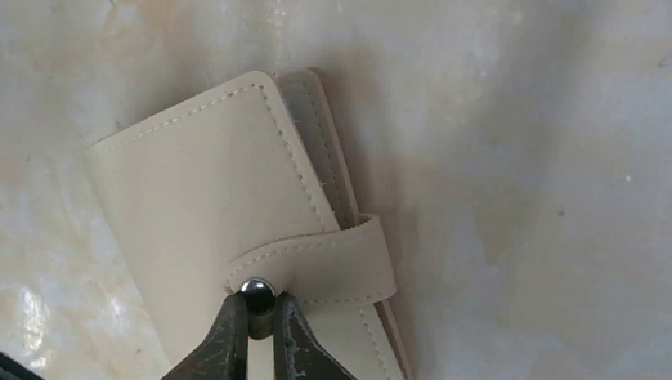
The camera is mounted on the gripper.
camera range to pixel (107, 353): 21.9 centimetres
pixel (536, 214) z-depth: 13.8 centimetres
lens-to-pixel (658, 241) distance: 12.9 centimetres
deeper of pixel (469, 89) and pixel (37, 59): pixel (37, 59)
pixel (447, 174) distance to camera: 14.4 centimetres
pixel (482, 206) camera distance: 14.3 centimetres
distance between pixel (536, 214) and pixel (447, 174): 2.3 centimetres
